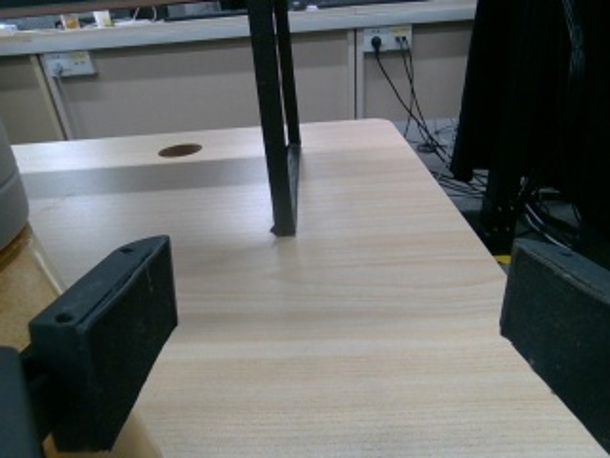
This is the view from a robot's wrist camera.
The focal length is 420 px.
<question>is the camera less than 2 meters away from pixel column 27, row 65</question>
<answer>yes</answer>
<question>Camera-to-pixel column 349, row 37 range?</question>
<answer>1.34 meters</answer>
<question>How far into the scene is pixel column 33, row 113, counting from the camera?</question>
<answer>1.39 meters</answer>
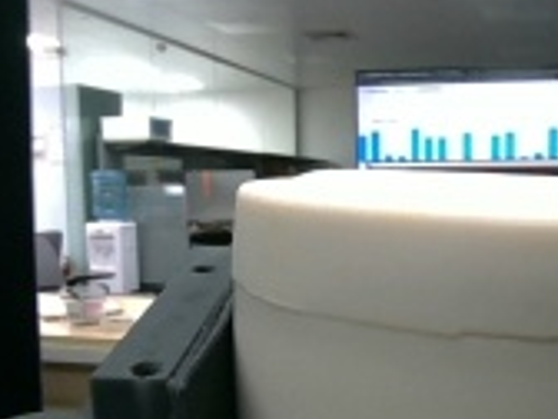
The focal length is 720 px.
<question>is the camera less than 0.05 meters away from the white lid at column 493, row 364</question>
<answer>no</answer>
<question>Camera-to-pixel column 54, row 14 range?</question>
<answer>5.19 meters</answer>
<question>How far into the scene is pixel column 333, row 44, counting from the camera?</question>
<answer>5.33 meters</answer>
